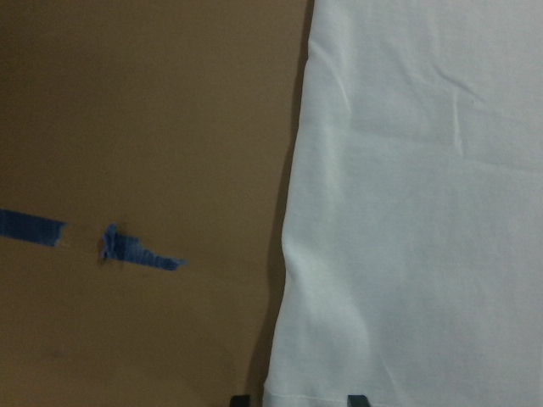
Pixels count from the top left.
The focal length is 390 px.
The camera sees the spot at x=259, y=131 at a depth of 17.2 cm.
Along the camera's viewing axis, the spot at x=67, y=42 is 16.0 cm out.
The scene depth at the spot at x=8, y=339 is 14.7 cm.
In this image, the depth of the spot at x=338, y=44 is roughly 18.1 cm.
The camera sees the spot at x=305, y=248 at a depth of 17.0 cm.
The distance from the camera to the spot at x=187, y=153 comes out to 16.5 cm.
Taking depth into account, the spot at x=338, y=44 and the spot at x=114, y=393 are 17.5 cm apart.
